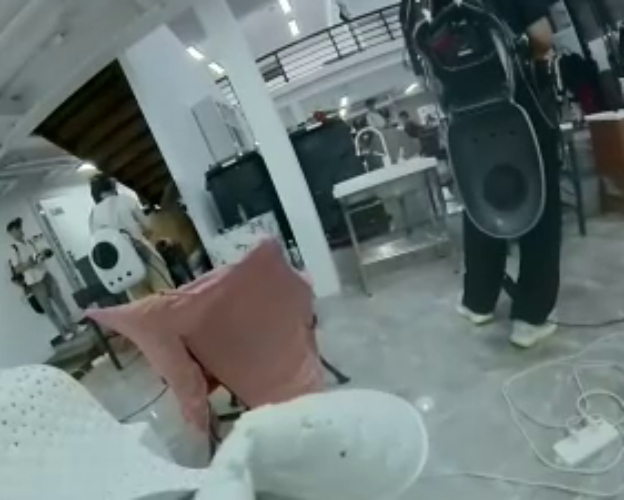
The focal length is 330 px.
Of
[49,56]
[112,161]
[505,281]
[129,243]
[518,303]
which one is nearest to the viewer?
[518,303]

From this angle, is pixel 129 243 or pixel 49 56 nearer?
pixel 129 243

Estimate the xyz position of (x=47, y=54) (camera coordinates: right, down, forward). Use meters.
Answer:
(-2.050, -1.805, 2.189)

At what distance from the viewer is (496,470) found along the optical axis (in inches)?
34.21

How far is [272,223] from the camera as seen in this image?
2.597 metres

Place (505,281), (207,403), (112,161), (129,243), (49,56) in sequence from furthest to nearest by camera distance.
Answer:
(112,161), (49,56), (129,243), (505,281), (207,403)

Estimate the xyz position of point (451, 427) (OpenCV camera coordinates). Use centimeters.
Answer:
(53.1, 60.1, 109.4)

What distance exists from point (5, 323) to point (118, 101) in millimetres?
2928

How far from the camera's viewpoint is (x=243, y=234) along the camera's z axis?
226.4 cm

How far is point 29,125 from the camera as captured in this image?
2.611 meters

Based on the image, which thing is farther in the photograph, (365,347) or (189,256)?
(189,256)

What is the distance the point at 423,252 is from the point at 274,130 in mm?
1528

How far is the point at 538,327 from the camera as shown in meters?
1.398

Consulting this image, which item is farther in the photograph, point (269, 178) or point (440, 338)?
point (269, 178)

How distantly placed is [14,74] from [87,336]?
2989 mm

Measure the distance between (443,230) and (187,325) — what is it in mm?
2226

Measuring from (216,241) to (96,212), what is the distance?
33.75 inches

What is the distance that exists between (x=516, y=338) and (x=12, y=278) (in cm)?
483.6

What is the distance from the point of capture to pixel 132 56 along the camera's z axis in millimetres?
2707

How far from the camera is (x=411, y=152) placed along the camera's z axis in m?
2.697

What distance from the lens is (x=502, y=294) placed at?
6.260ft

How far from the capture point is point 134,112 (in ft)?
11.129

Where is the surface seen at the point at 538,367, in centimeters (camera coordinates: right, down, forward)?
(94.4, 42.2, 125.3)
